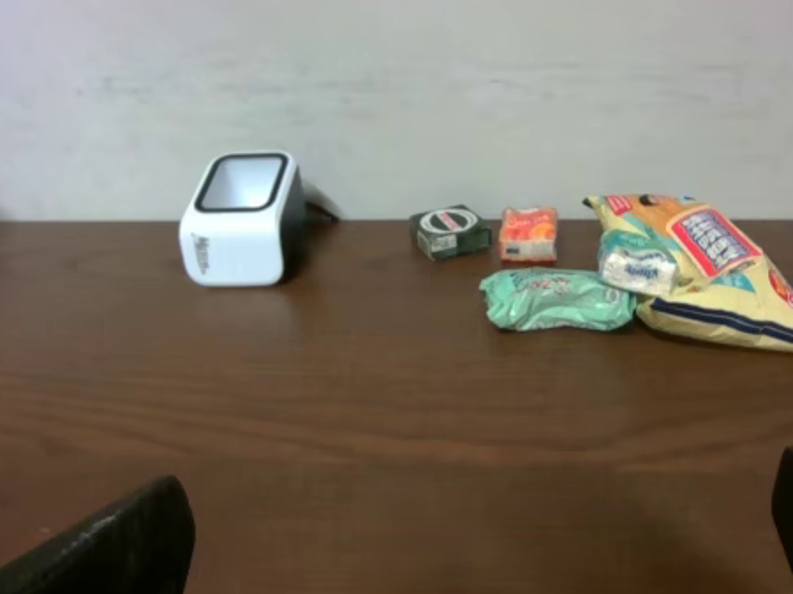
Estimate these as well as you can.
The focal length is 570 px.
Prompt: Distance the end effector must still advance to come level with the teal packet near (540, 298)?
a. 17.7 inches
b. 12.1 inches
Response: b

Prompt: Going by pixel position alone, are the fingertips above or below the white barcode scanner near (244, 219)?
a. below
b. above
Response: a

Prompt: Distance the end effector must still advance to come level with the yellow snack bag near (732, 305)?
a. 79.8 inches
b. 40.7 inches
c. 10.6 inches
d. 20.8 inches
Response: c

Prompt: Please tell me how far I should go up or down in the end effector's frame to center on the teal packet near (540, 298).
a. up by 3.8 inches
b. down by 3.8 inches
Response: b

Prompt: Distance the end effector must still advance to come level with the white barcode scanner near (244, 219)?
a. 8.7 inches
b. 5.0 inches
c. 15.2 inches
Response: c

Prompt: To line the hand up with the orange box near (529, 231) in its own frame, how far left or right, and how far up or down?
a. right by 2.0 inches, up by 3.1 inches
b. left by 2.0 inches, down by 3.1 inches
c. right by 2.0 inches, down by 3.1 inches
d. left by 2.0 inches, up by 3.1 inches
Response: c

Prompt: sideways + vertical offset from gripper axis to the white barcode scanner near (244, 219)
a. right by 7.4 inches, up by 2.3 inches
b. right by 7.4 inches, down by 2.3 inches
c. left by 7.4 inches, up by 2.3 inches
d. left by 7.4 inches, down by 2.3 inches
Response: d

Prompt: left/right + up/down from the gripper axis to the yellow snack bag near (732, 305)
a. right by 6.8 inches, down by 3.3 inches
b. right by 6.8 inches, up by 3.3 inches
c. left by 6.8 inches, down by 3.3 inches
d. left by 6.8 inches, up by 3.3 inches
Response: a

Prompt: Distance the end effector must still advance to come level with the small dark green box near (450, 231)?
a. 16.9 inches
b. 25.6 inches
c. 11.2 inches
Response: a

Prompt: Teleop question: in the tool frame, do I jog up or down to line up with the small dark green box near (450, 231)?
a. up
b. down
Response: b

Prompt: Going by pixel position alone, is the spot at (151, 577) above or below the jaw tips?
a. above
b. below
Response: b

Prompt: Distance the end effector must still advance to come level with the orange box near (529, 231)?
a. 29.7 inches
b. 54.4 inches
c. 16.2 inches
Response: c

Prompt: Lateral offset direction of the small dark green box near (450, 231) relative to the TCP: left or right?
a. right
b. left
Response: b

